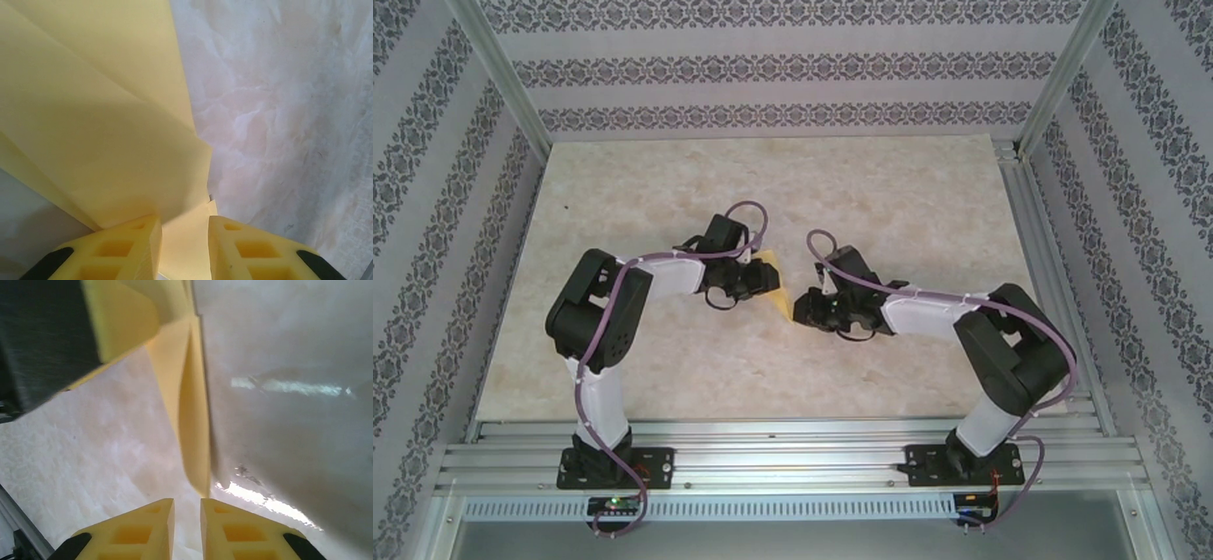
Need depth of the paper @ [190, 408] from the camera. 124 mm.
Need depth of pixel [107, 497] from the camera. 194 mm.
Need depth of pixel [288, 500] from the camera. 97 mm.
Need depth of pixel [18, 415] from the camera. 87 mm.
